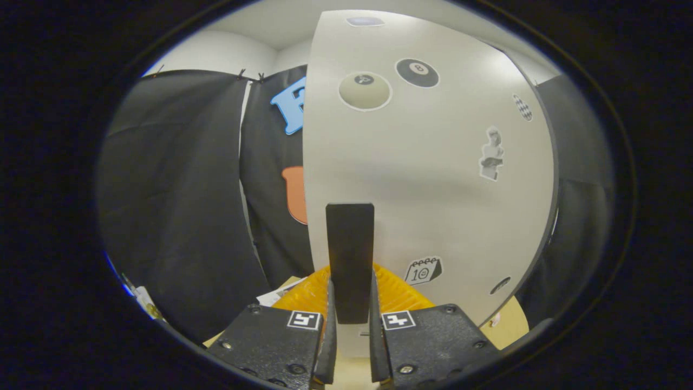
Input: How broad is the dark vertical handle at 350,215? In cm, please. Leave out the unit.
Output: 2.9
Input: how far away is the dark vertical handle at 350,215 from the camera in this shot
In cm, please. Leave out the unit.
Output: 10.9
